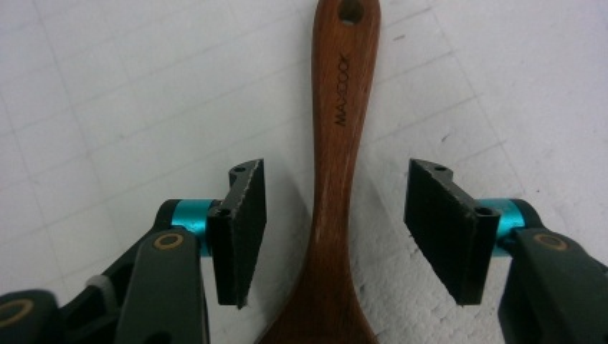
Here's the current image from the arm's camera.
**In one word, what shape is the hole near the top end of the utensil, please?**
Round

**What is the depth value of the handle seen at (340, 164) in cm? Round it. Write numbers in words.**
Eleven centimetres.

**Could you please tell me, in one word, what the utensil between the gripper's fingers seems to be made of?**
Wood

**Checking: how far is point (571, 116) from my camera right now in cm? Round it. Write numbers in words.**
Eleven centimetres.

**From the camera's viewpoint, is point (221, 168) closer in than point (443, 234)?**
Nope.

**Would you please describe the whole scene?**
A brown wooden kitchen utensil with a hole at the end of its handle lies on a whitish surface marked with faint grid lines. Two black gripper fingers with shiny teal parts are open on either side of it. The utensil widens toward the bottom of the photo, where it is cut off by the edge.

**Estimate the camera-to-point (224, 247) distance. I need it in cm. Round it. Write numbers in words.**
Seven centimetres.

